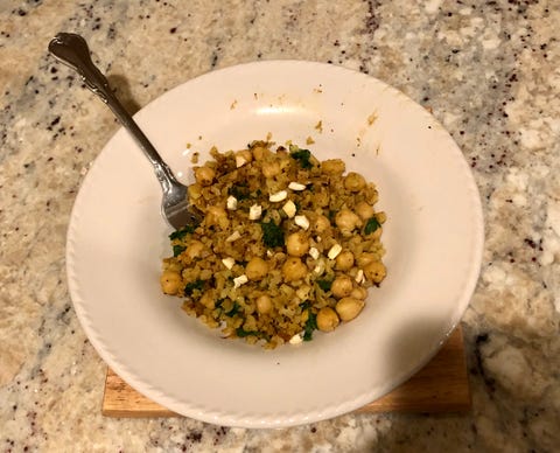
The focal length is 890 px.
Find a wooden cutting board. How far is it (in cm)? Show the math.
Pixel: (406, 397)
Edges: (102, 408), (466, 383)
Size in the image = sqrt((466 - 102)**2 + (408 - 383)**2) = 365 px
True size ~ 21.9 cm
Depth = focal length * true size / size in the image = 890 * 21.9 / 365 = 53.4 cm
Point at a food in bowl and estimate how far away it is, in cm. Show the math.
Pixel: (277, 244)
Edges: (160, 279), (384, 214)
Size in the image = sqrt((384 - 160)**2 + (279 - 214)**2) = 233 px
True size ~ 15.0 cm
Depth = focal length * true size / size in the image = 890 * 15.0 / 233 = 57.3 cm
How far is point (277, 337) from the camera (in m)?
0.542
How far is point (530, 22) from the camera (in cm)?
70.9
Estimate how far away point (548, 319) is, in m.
0.569
